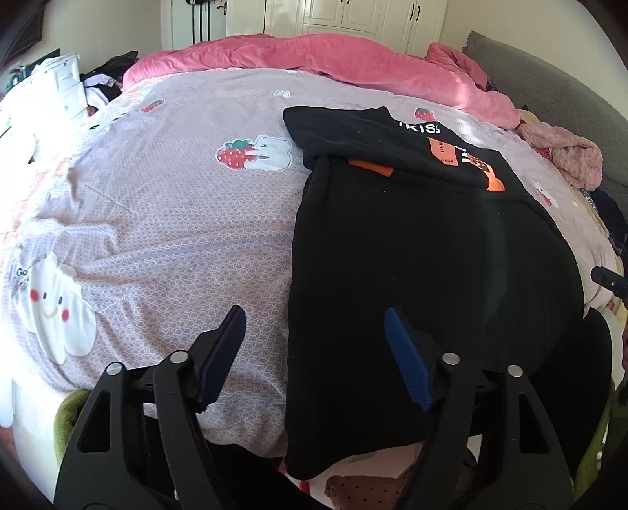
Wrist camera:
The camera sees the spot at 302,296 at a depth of 13.7 centimetres.
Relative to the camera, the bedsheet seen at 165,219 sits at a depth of 17.9 centimetres.
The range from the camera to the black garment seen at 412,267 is 16.8 centimetres.
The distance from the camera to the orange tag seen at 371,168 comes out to 24.2 centimetres.
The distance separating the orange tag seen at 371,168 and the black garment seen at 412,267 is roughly 12.5 centimetres.
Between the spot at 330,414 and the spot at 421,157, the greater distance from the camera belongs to the spot at 421,157.
